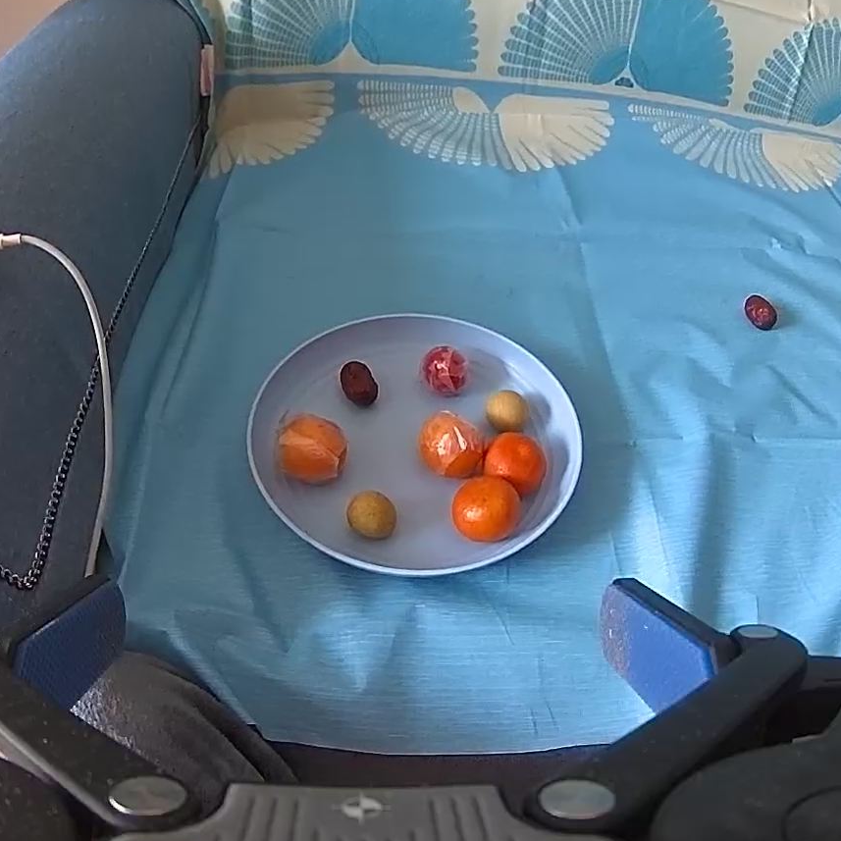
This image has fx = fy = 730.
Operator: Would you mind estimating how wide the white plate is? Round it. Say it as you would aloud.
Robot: Twenty centimetres
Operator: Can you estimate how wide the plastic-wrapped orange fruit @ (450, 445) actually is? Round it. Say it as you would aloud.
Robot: Four centimetres
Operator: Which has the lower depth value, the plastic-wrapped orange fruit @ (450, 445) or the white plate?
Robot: The plastic-wrapped orange fruit
